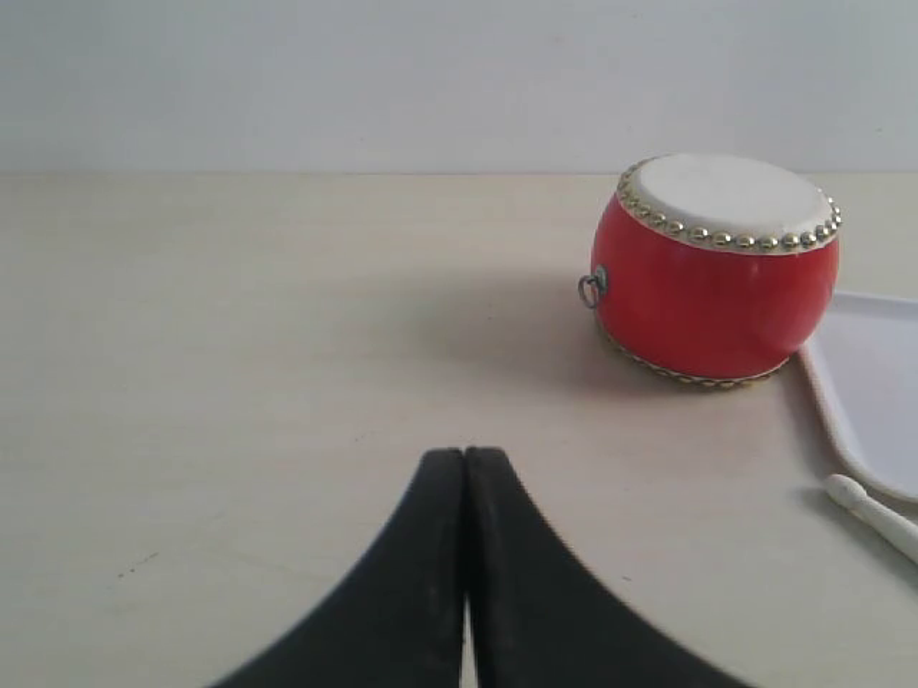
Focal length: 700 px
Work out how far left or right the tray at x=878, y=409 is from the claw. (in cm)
right by 24.0

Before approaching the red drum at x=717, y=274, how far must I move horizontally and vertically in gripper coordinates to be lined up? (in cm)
right by 13.5, down by 4.0

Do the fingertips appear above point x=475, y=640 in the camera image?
yes

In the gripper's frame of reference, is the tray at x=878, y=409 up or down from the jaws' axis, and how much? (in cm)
down by 12.4

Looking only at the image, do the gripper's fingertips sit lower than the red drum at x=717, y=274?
yes

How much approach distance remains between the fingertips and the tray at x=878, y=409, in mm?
263

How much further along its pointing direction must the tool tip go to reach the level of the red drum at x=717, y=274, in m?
0.255

